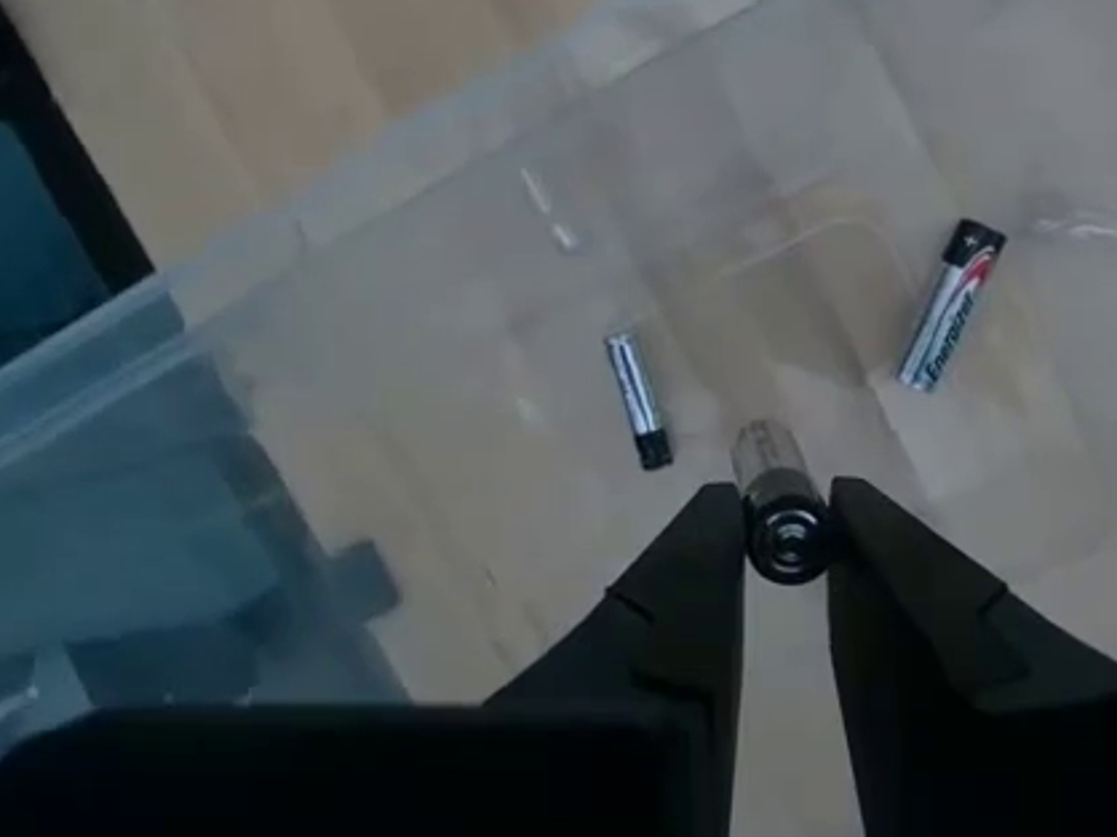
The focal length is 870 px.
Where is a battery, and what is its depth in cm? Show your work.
Pixel: (976, 244)
Edge pixels: (909, 386), (985, 226)
Size in the image = sqrt((985 - 909)^2 + (386 - 226)^2) = 177 px
Physical size: about 4.9 cm
Depth = focal length * physical size / size in the image = 870 * 4.9 / 177 = 24.1 cm
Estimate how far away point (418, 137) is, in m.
0.122
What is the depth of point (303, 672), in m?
0.311
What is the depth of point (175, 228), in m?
0.291
